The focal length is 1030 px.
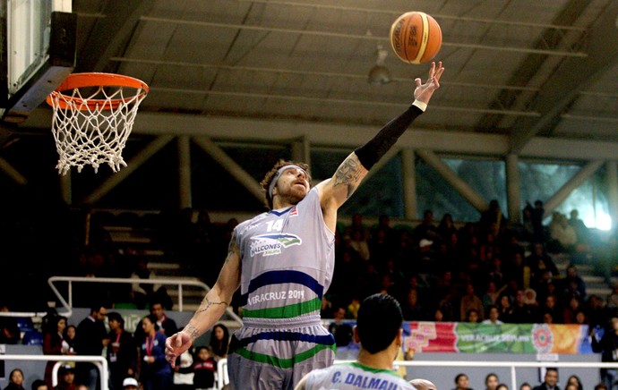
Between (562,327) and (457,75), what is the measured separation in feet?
22.5

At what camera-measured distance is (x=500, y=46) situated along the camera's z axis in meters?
21.0

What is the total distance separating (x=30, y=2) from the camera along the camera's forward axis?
7.71 metres

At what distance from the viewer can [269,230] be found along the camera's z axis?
5793 mm

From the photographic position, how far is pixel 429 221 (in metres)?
21.3

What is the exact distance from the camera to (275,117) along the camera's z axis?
2270cm

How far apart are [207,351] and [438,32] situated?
5.43 m

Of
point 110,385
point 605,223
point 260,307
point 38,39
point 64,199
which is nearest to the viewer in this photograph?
point 260,307

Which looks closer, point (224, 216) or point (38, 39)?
point (38, 39)

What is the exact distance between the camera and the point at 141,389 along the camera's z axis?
1277cm

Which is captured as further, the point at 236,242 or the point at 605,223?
the point at 605,223

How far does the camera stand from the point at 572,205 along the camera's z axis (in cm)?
2530

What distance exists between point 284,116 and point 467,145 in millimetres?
4479

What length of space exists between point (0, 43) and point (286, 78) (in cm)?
1390

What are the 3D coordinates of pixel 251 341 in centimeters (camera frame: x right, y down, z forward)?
(-31, 79, 559)

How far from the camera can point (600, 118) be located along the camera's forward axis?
2408cm

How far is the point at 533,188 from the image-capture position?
25188 mm

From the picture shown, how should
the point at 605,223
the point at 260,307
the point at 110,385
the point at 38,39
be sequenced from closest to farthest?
the point at 260,307, the point at 38,39, the point at 110,385, the point at 605,223

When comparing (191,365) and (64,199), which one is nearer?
(191,365)

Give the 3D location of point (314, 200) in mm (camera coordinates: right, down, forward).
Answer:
(33, 33, 5852)

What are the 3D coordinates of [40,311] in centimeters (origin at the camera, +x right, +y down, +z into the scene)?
(-386, 168, 1484)

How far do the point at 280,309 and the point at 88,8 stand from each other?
13.6 metres

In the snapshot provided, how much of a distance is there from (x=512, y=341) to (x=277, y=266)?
12.0 m
